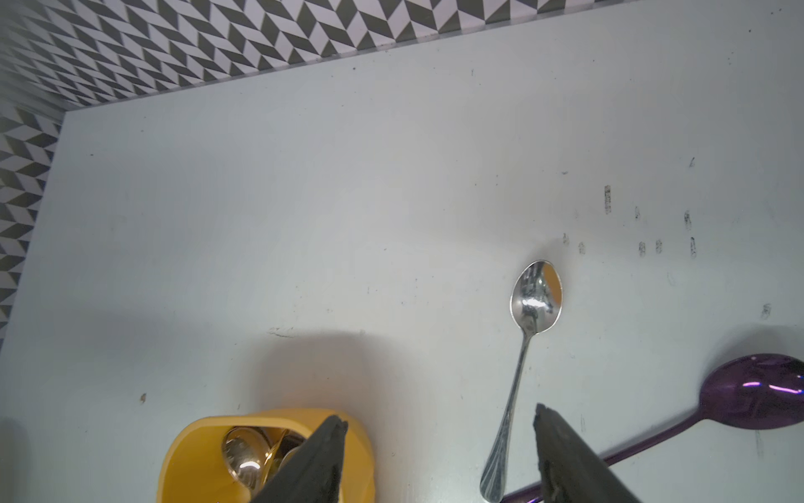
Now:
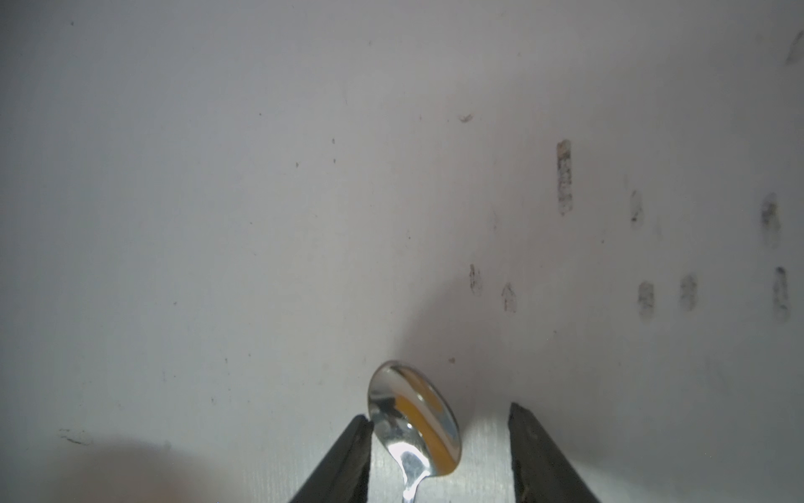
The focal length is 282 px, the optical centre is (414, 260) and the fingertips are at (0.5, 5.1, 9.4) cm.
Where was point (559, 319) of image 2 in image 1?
[604, 257]
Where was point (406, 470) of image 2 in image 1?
[524, 331]
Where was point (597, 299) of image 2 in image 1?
[621, 248]
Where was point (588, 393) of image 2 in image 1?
[617, 289]
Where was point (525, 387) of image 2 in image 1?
[588, 288]
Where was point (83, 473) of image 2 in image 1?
[286, 355]
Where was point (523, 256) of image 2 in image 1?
[589, 230]
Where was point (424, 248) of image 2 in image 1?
[540, 225]
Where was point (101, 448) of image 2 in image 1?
[304, 338]
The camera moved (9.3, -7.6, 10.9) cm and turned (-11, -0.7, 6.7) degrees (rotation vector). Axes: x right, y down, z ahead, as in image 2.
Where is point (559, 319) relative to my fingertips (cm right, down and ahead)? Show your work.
Match in image 1: (604, 257)
Lens distortion: small
Without the rotation = (604, 257) rotated by (11, 0.7, -6.7) degrees = (610, 178)
Disparity in y = 178 - 319 = -141 px
Pixels from centre = 178 - 260 = -82 px
Depth = (focal length × move down - pixels from centre × move ahead) / disparity = (282 × (-7.6) - (-82) × 10.9) / (-141) = (-2143.2 - (-893.8)) / (-141) = -1249.4 / (-141) = 8.9 cm
Right of the camera ≈ 4.5 cm
Down from the camera ≈ 1.7 cm
From the fingertips = (right, down, depth) - fingertips = (4.5, 1.7, 8.9) - (0.5, 5.1, 9.4) = (4.0, -3.4, -0.5) cm
If I closed now, would that point be between the fingertips? no
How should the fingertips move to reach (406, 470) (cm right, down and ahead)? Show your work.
Match in image 1: (524, 331)
Lens distortion: small
Without the rotation = (524, 331) rotated by (11, 0.7, -6.7) degrees = (529, 263)
Disparity in y = 263 - 470 = -207 px
Pixels from centre = 263 - 260 = 3 px
Depth = (focal length × move down - pixels from centre × move ahead) / disparity = (282 × (-7.6) - 3 × 10.9) / (-207) = (-2143.2 - 32.7) / (-207) = -2175.9 / (-207) = 10.5 cm
Right of the camera ≈ -0.4 cm
Down from the camera ≈ 7.3 cm
From the fingertips = (right, down, depth) - fingertips = (-0.4, 7.3, 10.5) - (0.5, 5.1, 9.4) = (-0.9, 2.2, 1.1) cm
If I closed now, would that point be between the fingertips? no
